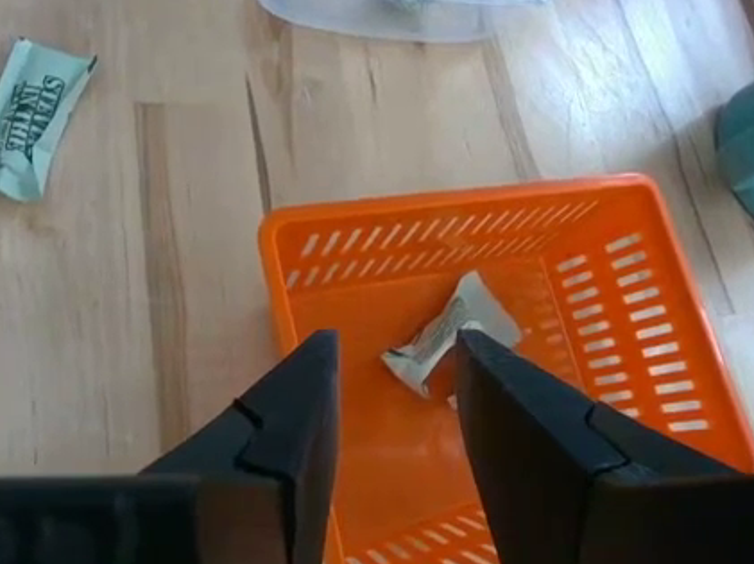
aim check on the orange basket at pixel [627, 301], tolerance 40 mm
No
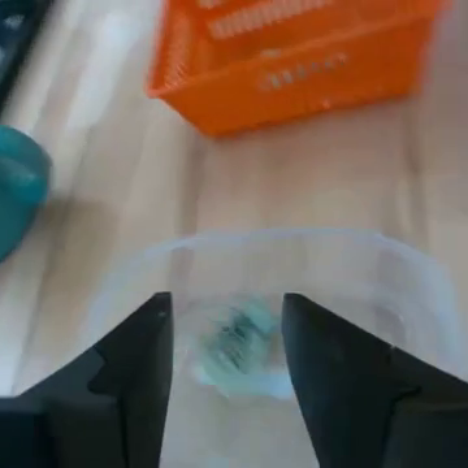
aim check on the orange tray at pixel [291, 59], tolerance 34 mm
No
